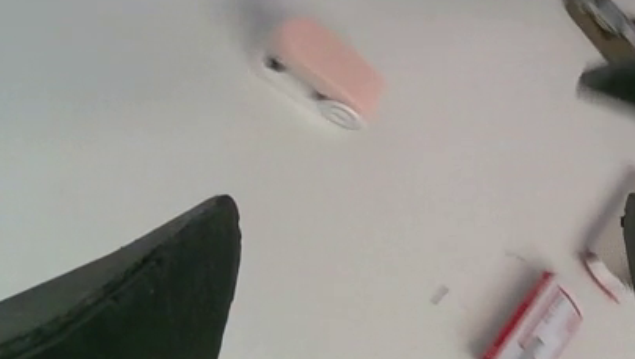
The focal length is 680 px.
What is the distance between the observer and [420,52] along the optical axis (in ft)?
1.25

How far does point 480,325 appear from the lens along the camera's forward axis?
14.49 inches

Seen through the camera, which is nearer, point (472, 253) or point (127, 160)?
point (127, 160)

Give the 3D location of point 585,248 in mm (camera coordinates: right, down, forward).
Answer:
(164, 43, 397)

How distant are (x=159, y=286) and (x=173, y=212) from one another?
0.22m

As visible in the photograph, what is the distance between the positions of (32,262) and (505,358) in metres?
0.23

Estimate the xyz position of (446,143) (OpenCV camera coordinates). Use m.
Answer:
(0.073, -0.020, 0.378)

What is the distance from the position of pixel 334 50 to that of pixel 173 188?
0.10 m

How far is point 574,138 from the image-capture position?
16.00 inches

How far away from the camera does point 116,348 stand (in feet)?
0.33

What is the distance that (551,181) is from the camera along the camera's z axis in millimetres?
397

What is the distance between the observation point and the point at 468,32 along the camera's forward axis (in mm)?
394

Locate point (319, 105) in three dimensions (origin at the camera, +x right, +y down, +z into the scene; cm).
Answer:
(0.2, -3.8, 35.3)

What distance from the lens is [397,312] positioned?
354 millimetres

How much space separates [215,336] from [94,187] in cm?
19.8

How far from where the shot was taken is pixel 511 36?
403 mm

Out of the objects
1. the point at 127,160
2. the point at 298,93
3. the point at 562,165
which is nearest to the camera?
the point at 127,160

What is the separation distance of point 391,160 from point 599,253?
0.481ft

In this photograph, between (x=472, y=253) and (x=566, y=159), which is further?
(x=566, y=159)

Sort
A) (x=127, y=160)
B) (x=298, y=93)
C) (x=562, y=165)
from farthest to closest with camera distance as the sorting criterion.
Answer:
(x=562, y=165) → (x=298, y=93) → (x=127, y=160)

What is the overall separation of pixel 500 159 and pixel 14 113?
0.25m

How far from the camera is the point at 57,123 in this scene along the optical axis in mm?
321

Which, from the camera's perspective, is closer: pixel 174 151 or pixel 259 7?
pixel 174 151
